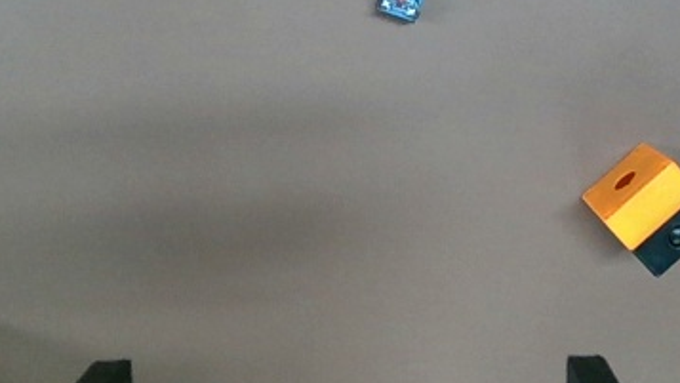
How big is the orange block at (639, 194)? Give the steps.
Actual size ≈ 7.0 cm
Edge pixels: (606, 224), (675, 163)
Apparent size = √((675 − 606)² + (224 − 163)²) = 92 px
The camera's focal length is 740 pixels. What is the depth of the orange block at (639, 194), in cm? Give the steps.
Distance from the camera = focal length × actual size ÷ apparent size = 740 × 7.0 ÷ 92 = 56.3 cm
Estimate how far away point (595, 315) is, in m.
0.67
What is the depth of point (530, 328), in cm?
67.1
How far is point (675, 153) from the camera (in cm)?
64.5
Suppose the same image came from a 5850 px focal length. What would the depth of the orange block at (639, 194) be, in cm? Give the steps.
Distance from the camera = focal length × actual size ÷ apparent size = 5850 × 7.0 ÷ 92 = 445.1 cm
